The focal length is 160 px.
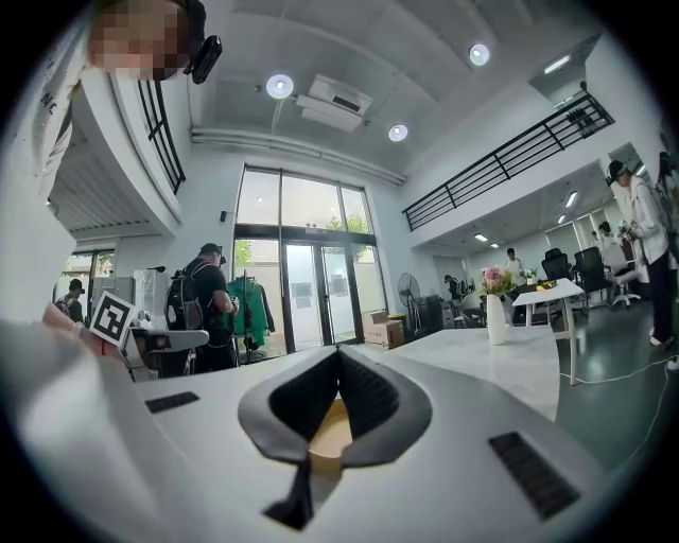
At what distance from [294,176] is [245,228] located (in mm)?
1922

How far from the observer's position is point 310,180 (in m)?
3.890

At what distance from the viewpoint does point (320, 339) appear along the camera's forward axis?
10.047 ft

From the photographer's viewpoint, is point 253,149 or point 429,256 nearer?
point 253,149

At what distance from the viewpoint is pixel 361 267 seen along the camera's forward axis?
3.935 meters

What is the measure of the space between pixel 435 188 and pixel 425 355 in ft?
15.264

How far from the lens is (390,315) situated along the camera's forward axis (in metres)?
3.621

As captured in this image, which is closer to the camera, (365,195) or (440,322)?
(440,322)

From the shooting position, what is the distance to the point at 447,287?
4.816m

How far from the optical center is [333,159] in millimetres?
3663

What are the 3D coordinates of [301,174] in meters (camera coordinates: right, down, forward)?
(-0.971, -2.442, 3.734)

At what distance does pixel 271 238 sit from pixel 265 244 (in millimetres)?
166

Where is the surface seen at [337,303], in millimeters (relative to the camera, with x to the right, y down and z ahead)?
(-34, 755, 3401)

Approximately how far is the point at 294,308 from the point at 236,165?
323.1cm

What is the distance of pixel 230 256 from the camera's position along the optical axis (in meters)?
2.375

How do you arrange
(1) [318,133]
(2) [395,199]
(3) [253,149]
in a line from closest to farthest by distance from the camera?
1. (3) [253,149]
2. (1) [318,133]
3. (2) [395,199]

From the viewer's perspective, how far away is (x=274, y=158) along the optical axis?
3.139 meters
